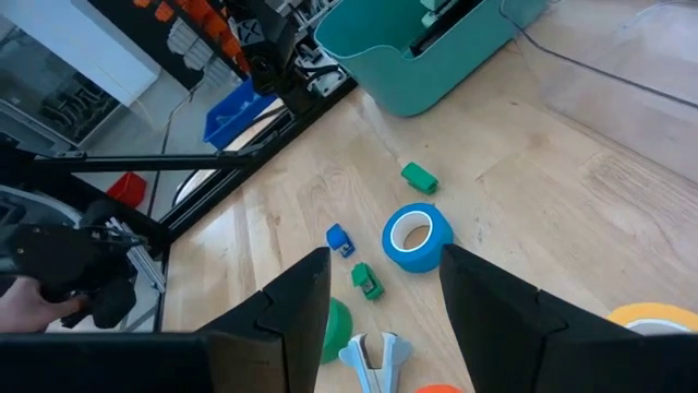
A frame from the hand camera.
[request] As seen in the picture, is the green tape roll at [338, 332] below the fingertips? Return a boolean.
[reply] true
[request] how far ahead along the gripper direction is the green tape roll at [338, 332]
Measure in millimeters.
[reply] 161
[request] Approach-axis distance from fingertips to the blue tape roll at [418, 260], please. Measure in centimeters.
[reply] 17.6
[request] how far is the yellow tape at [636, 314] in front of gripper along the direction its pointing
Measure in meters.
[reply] 0.071
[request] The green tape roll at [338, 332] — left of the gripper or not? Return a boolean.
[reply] true
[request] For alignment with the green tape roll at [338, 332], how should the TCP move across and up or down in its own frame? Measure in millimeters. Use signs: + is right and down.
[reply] -22, +169
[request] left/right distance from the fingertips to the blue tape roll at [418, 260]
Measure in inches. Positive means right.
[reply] +1.9
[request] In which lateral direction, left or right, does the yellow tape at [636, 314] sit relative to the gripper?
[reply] right
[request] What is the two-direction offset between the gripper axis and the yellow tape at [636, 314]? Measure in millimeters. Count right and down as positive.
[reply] +154, +78
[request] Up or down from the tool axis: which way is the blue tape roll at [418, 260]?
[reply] down
